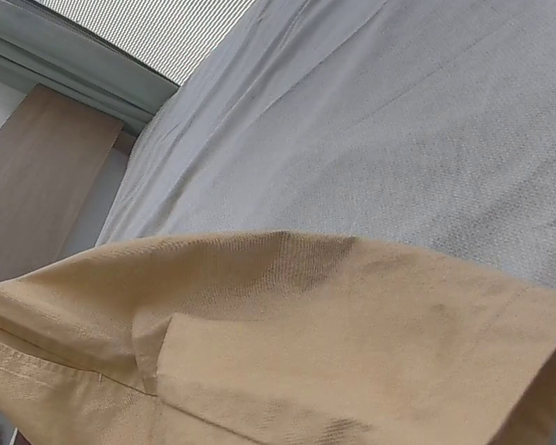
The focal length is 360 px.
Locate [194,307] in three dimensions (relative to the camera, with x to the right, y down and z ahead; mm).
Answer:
(-53, 56, 230)

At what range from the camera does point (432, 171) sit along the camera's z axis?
23.6cm

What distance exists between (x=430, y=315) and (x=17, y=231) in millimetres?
1102

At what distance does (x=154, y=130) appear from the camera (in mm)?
1147

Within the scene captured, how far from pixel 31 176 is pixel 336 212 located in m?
1.100

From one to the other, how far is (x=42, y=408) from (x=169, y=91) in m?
1.248

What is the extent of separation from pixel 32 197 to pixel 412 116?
1107mm

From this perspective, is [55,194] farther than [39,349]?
Yes

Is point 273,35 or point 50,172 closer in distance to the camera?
point 273,35

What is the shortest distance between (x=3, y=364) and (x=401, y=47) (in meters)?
0.421

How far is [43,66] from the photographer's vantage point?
107.2 cm

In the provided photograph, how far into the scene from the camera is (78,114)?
3.984 ft

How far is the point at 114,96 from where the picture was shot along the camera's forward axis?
4.008ft

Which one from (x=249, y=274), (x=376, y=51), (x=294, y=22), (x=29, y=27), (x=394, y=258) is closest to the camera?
(x=394, y=258)

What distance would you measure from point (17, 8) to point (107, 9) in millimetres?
319

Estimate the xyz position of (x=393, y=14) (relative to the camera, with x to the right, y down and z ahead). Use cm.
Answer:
(12.9, -20.7, 35.6)

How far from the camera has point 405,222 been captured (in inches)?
9.21

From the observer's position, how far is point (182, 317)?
0.217 metres

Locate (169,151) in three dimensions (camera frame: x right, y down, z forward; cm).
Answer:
(-24.5, -16.8, 80.9)

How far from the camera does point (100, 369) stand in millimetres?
230

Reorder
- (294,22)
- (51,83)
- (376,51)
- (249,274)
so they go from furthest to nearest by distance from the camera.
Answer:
(51,83), (294,22), (376,51), (249,274)

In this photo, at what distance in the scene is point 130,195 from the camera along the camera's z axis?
92.5 cm

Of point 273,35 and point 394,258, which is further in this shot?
point 273,35
